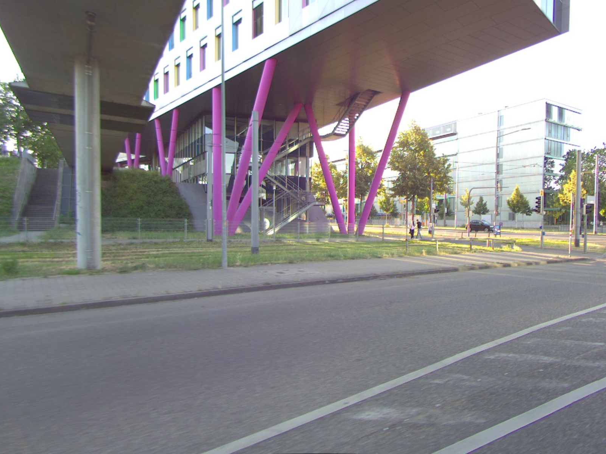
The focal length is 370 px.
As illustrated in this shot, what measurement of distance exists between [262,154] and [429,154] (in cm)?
1952

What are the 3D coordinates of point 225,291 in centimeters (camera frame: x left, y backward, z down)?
(181, -881, 145)

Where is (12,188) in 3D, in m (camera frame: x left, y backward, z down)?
(23.36, -31.24, -2.98)

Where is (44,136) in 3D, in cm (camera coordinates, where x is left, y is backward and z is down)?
(3241, -4859, -1089)

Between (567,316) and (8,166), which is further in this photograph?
(8,166)

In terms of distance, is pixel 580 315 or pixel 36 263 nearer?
pixel 580 315

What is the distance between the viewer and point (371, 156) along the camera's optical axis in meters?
53.7

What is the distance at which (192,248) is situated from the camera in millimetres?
19571

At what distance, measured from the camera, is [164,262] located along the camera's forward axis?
1229 centimetres

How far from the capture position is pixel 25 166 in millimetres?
34712

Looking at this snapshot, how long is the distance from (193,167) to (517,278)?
37347 mm

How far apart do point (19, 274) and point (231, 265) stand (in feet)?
17.9

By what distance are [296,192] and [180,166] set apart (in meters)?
16.3

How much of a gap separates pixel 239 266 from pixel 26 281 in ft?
17.5

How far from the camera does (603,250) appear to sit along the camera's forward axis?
72.6ft

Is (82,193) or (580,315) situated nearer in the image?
(580,315)

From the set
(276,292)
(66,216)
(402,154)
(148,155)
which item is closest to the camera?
(276,292)

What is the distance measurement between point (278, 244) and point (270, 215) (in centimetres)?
1279

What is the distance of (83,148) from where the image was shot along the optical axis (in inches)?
424

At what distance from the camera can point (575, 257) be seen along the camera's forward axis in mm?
18299

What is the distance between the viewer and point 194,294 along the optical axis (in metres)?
8.38

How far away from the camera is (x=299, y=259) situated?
14.0 meters

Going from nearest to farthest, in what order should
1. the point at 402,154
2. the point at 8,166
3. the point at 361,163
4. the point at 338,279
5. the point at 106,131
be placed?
1. the point at 338,279
2. the point at 106,131
3. the point at 8,166
4. the point at 402,154
5. the point at 361,163
